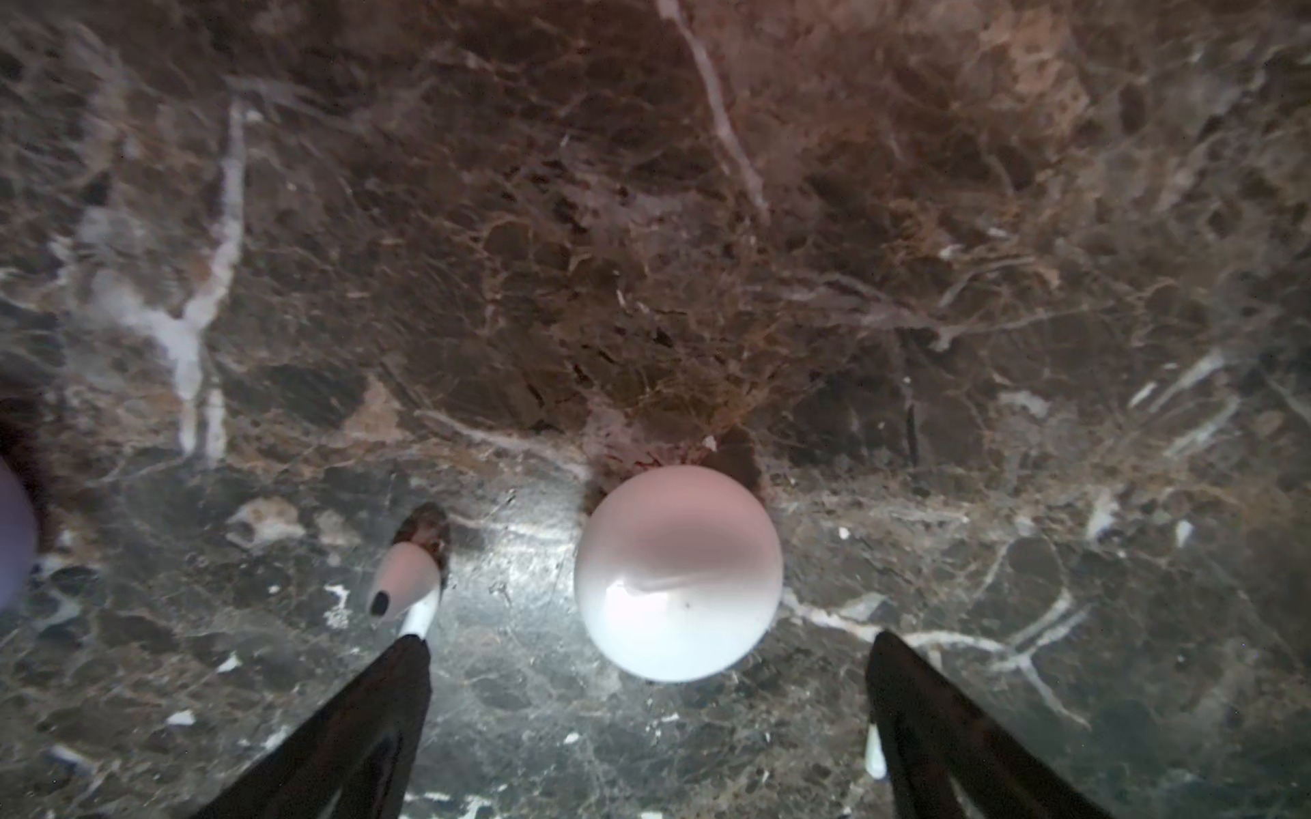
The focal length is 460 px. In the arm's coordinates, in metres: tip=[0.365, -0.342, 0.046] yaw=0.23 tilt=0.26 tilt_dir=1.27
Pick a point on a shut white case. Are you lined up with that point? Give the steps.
Shut white case: pixel (677, 572)
Spot straight below the gripper: (631, 621)
Gap right in the picture ≈ 0.010 m
Gap up in the picture ≈ 0.012 m
Picture right, in the arm's axes = (cos(yaw), sin(yaw)) = (cos(0.23), sin(0.23)) = (0.974, 0.228)
Picture up, in the arm's axes = (-sin(yaw), cos(yaw)) = (-0.228, 0.974)
Move = gap right × picture right + gap up × picture up = 0.010 × (0.974, 0.228) + 0.012 × (-0.228, 0.974) = (0.007, 0.014) m
Goal = tip + move = (0.365, -0.342) + (0.007, 0.014) = (0.372, -0.328) m
Distance to move = √(0.007² + 0.014²) = 0.016 m
Lined up (within 0.02 m)? 0.016 < 0.02, so yes
